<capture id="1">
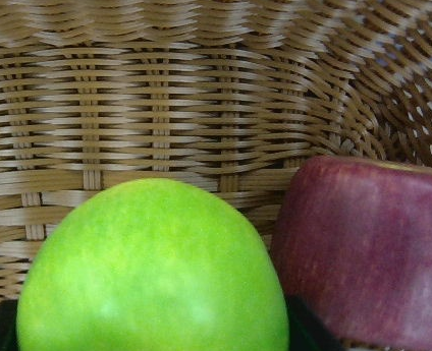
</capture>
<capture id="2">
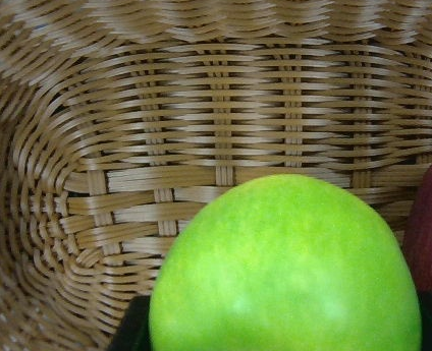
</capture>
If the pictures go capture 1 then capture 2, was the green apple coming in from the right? no
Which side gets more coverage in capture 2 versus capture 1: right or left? left
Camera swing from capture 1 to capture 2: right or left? left
